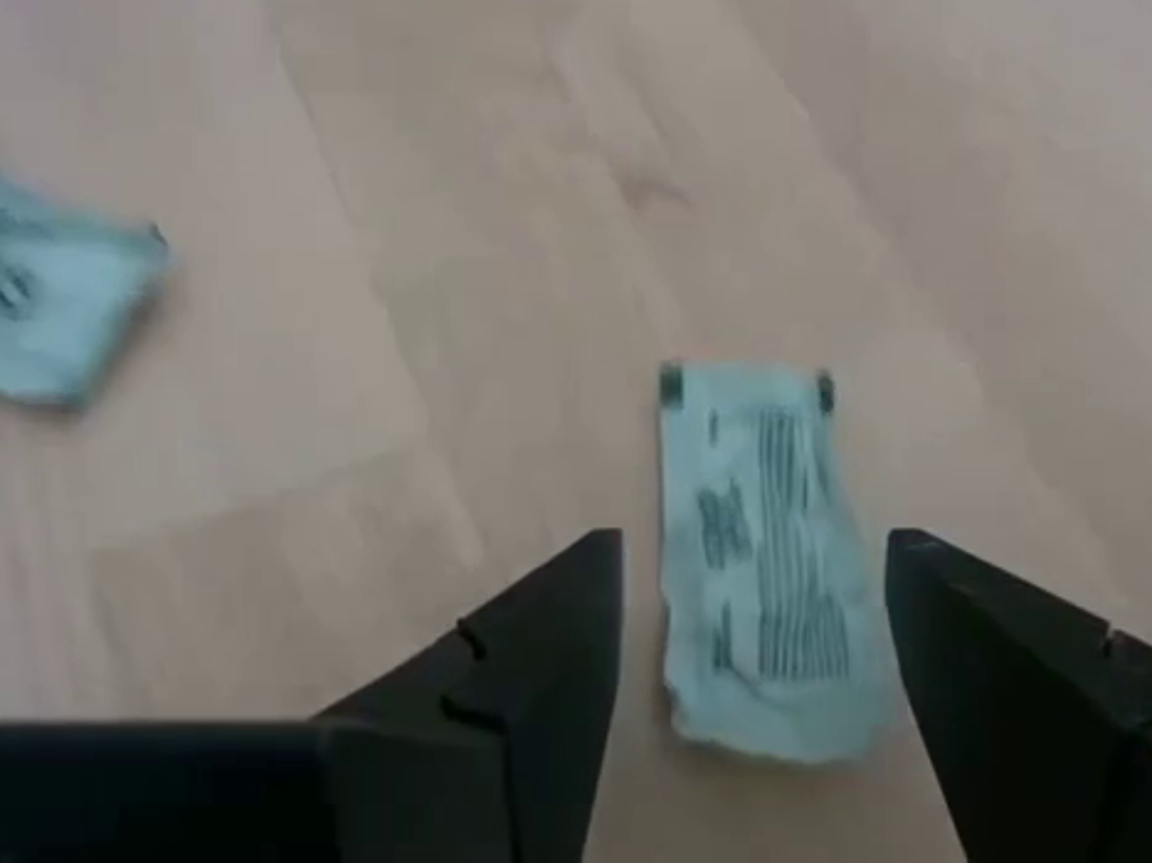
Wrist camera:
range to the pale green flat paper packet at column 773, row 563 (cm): 12
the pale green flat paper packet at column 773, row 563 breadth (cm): 3
